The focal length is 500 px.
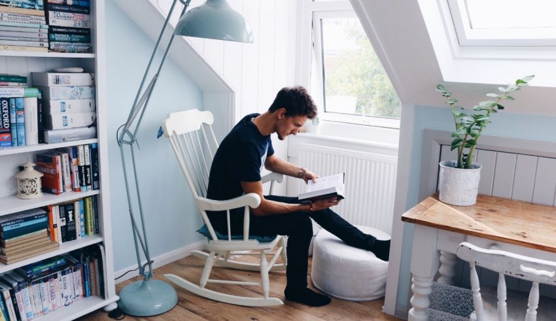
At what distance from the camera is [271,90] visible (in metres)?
3.43

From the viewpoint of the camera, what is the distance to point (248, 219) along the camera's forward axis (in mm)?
2477

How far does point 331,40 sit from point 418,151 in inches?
56.2

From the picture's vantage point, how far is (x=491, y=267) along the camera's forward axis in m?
1.56

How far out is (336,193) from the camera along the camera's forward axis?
241 cm

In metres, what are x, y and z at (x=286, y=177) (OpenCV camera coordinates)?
(0.07, 0.13, 3.73)

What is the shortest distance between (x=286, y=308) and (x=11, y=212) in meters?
1.41

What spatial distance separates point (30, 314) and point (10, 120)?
34.7 inches

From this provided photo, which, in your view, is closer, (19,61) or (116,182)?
(19,61)

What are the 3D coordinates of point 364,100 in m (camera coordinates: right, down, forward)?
(0.62, -0.43, 3.55)

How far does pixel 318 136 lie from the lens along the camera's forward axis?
11.6 ft

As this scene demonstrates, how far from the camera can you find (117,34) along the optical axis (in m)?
2.66

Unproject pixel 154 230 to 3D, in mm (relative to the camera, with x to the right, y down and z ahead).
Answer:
(-765, 434, 3088)

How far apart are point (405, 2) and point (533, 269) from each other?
1078 mm

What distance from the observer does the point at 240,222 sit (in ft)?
8.59

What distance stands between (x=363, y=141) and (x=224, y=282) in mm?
1306

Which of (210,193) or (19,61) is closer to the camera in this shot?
(19,61)

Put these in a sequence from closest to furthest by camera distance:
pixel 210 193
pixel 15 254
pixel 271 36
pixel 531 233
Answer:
pixel 531 233 → pixel 15 254 → pixel 210 193 → pixel 271 36

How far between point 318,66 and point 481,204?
1.86 metres

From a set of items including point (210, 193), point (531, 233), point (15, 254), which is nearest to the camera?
point (531, 233)

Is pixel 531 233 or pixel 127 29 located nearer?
pixel 531 233

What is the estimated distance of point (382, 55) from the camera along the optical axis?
7.47 feet

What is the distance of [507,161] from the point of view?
2285 millimetres
